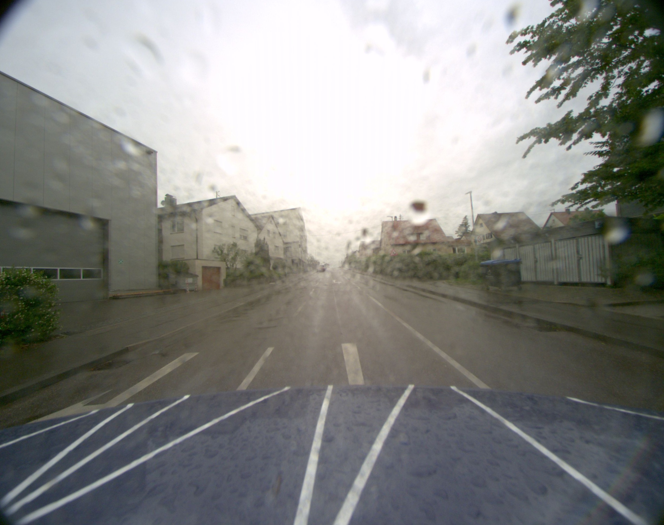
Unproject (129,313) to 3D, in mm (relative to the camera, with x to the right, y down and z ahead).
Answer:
(-8024, 2012, 9427)

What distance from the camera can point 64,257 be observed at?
1318cm

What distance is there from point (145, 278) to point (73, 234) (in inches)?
179

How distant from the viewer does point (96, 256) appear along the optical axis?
574 inches

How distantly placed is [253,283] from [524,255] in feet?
68.2

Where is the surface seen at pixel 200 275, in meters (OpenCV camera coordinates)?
(-11.32, 1.12, 20.52)

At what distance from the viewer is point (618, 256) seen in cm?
775

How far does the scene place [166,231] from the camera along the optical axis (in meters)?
25.7

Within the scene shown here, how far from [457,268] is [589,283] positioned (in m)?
12.9

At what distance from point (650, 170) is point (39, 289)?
13145 millimetres

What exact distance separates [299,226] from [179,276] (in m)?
42.3

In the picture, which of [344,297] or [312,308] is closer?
[312,308]

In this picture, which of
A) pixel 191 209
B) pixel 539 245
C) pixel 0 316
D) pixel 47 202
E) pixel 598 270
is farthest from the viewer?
pixel 191 209

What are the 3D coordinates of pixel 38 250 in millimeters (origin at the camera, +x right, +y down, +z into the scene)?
(-15097, -630, 12255)

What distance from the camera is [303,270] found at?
53.2 meters

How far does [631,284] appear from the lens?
719 cm

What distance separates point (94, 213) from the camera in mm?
14285

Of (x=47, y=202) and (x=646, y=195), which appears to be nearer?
(x=646, y=195)

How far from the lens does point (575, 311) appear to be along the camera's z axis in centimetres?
646

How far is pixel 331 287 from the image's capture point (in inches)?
683

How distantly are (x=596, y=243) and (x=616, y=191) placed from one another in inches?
129

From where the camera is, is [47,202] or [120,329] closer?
[120,329]

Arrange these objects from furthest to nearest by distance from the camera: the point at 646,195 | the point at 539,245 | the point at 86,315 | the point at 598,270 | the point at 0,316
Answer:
the point at 539,245 > the point at 86,315 > the point at 598,270 > the point at 646,195 > the point at 0,316
